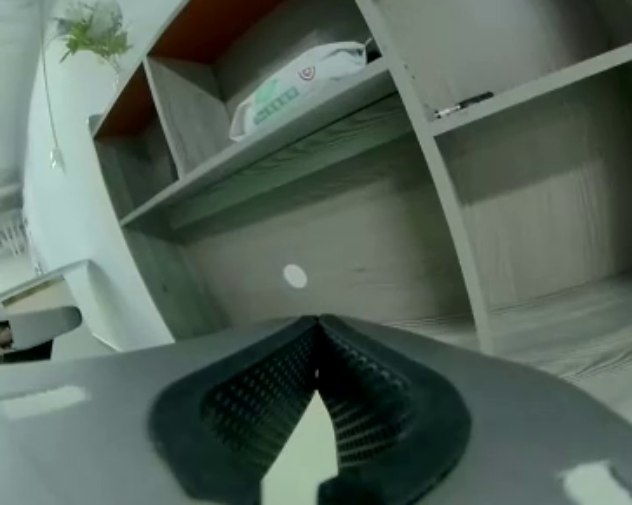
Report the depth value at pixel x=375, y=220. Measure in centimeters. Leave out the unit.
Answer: 37.4
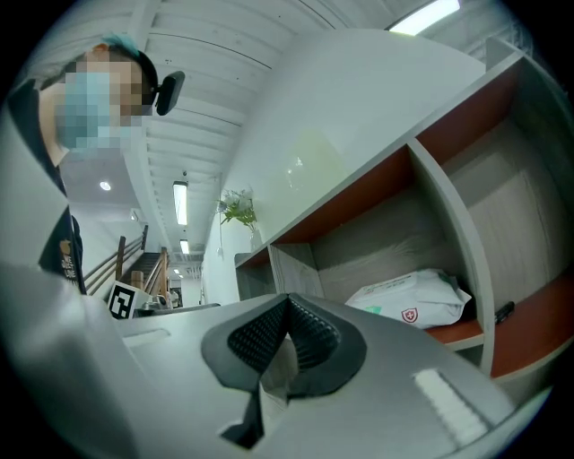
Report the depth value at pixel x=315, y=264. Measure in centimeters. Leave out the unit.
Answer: 36.3
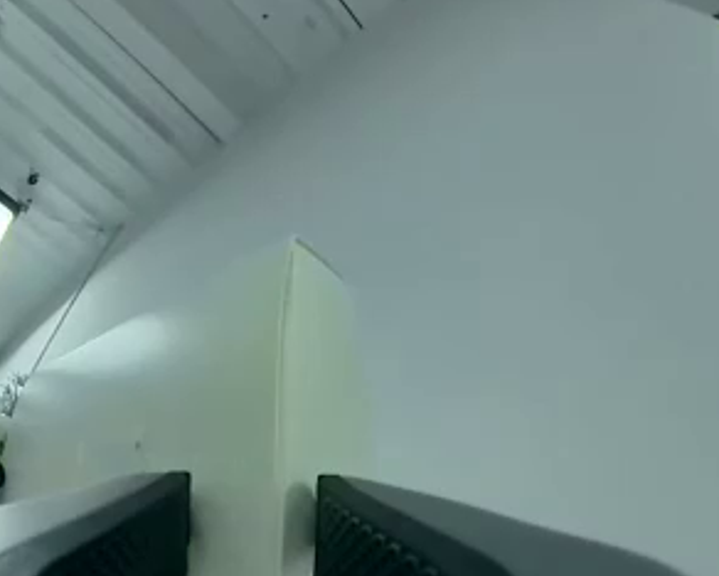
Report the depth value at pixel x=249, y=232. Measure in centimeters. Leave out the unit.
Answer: 62.7
